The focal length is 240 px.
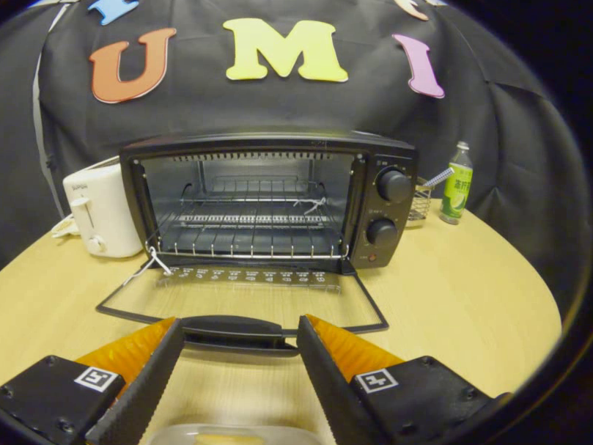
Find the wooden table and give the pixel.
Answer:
(465, 306)

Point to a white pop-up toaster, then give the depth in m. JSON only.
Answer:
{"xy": [103, 211], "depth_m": 0.242}

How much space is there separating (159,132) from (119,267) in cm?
46.4

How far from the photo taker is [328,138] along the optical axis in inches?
8.52

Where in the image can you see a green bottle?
[457,186]

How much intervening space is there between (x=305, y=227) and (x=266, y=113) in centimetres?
40.6

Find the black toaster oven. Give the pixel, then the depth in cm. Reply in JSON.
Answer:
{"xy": [267, 196], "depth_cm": 44.3}

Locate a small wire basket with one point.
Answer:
[420, 204]

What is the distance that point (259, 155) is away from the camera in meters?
0.218

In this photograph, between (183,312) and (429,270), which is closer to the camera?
(183,312)

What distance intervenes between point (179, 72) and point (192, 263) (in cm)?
60.5

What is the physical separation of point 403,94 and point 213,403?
861 millimetres

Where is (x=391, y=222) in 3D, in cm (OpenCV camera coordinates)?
(11.6, -0.1, 26.7)

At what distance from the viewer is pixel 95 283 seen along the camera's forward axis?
0.760 ft

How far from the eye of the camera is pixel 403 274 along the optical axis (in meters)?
0.307

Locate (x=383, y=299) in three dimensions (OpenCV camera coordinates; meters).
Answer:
(0.112, 0.105, 0.262)

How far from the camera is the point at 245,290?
26.7 cm

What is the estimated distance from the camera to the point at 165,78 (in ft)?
1.518

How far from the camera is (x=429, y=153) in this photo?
664mm

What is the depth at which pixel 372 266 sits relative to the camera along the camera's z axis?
12.04 inches

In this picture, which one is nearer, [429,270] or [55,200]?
[429,270]
